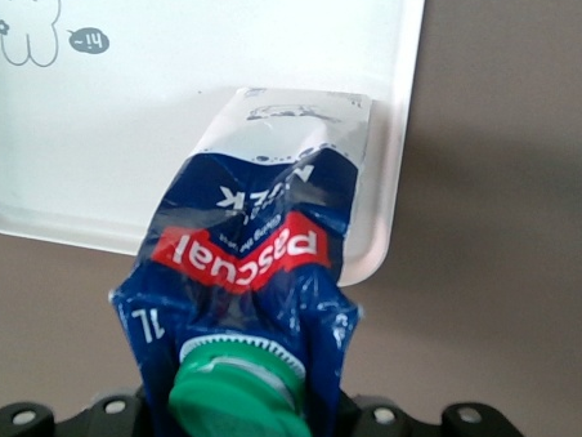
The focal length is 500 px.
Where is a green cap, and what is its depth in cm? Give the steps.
Pixel: (236, 398)
Opposite edges: (176, 379), (304, 420)
Span in the image = √((304 − 176)² + (420 − 379)²) = 134 px
Physical span ≈ 3.0 cm
Depth = focal length × physical span ÷ span in the image = 500 × 3.0 ÷ 134 = 11.2 cm
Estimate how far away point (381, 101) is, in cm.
29.1
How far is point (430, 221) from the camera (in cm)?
30.8
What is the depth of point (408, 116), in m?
0.29
